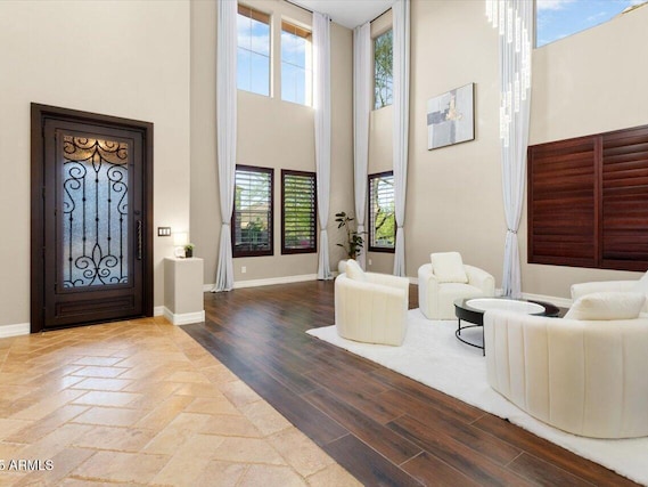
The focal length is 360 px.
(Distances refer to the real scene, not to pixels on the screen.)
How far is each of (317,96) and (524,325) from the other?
731cm

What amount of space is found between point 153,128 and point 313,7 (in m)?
5.16

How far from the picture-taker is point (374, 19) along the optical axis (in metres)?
8.45

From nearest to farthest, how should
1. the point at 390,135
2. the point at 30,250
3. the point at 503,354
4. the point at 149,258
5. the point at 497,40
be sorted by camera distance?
the point at 503,354
the point at 30,250
the point at 149,258
the point at 497,40
the point at 390,135

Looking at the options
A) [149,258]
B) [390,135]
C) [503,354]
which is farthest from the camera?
[390,135]

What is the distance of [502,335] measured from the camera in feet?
7.60

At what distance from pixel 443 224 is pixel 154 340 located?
211 inches

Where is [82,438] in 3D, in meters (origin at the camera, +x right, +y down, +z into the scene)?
(-1.38, 1.12, 2.13)

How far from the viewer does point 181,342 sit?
3.92 m

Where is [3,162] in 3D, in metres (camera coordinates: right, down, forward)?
(-3.46, -0.87, 4.05)

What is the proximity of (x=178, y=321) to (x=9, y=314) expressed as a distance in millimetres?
1727

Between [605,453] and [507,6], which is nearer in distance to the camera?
[605,453]

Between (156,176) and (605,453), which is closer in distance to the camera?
(605,453)

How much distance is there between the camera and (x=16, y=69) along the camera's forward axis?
13.5ft

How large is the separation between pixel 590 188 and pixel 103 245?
21.8 ft

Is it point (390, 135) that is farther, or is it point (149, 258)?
point (390, 135)

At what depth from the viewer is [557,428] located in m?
2.04

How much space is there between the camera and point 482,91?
6256 mm

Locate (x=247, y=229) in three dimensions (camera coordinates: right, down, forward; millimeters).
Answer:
(-1558, -280, 7501)

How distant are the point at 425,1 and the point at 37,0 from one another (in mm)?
6449

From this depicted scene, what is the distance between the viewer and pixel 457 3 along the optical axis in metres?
6.59

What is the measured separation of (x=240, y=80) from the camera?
746 cm

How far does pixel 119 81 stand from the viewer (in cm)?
473
